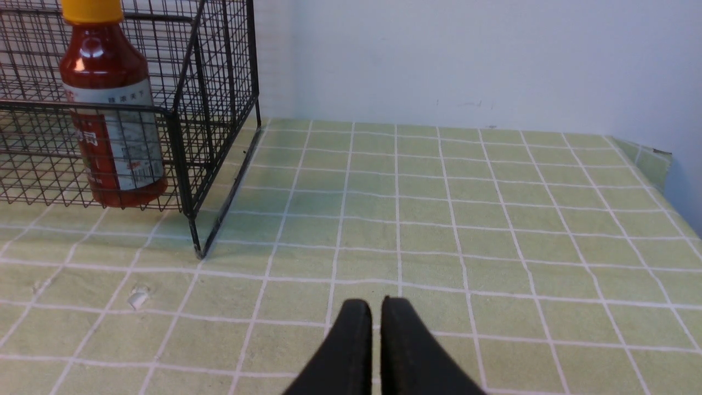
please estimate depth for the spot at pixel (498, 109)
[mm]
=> 589 mm
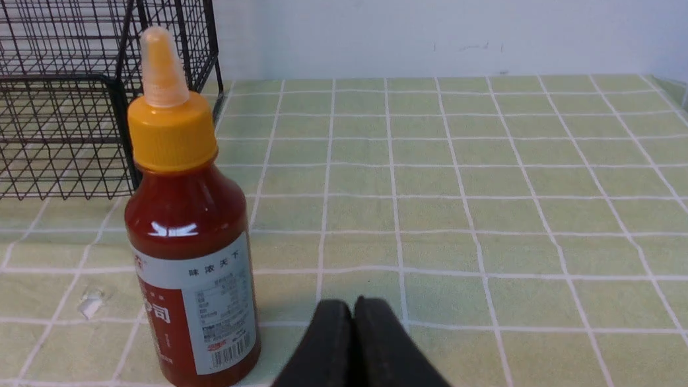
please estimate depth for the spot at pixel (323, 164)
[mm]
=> 467 mm
